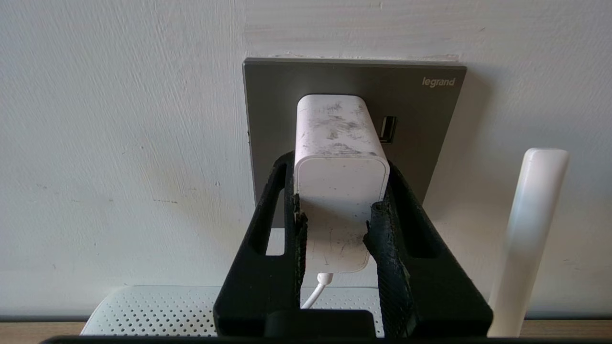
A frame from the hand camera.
> What is the real-world size of the adapter at its longest, in millimeters?
Looks like 70 mm.
> How much distance lies between the adapter and the wall socket, point to point, in millimeters?
It comes to 44 mm.
> In terms of depth, which comes first from the camera: the router or the wall socket?
The closer one is the wall socket.
> How far should the jaws open to grab the adapter, in millimeters?
I'd estimate 29 mm.
